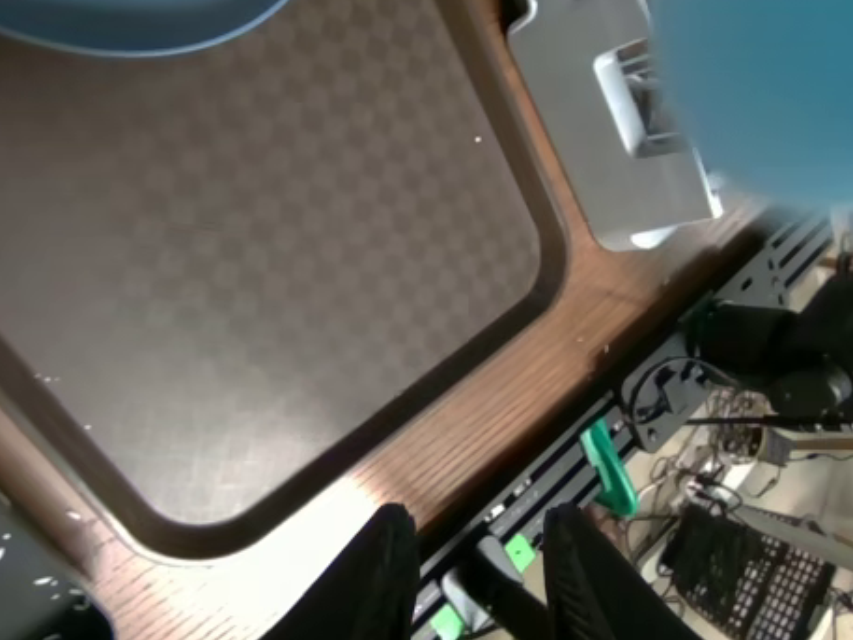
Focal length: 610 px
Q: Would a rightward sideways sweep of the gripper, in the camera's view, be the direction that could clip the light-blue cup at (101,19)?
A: no
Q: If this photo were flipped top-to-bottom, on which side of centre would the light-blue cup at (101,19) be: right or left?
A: left
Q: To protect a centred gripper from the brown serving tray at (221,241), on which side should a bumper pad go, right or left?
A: left
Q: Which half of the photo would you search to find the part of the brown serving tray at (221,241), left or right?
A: left
